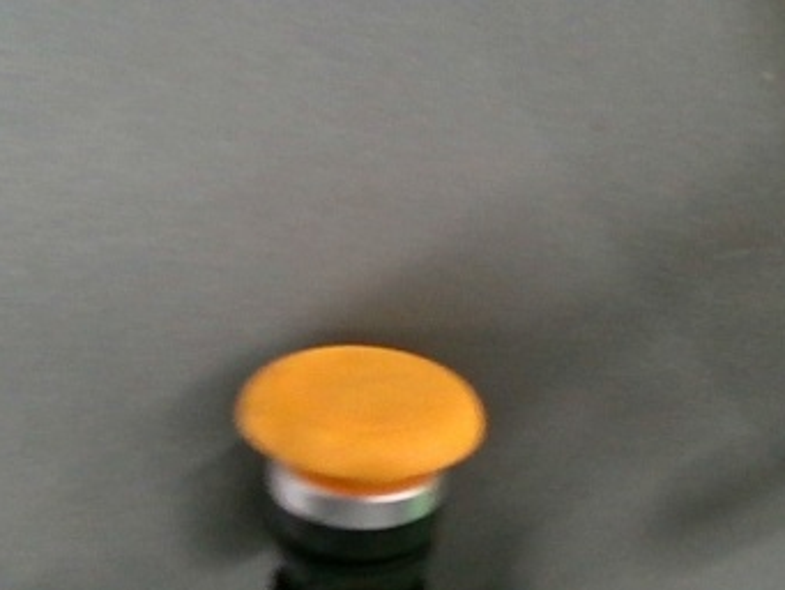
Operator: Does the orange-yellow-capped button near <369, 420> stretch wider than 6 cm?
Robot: no
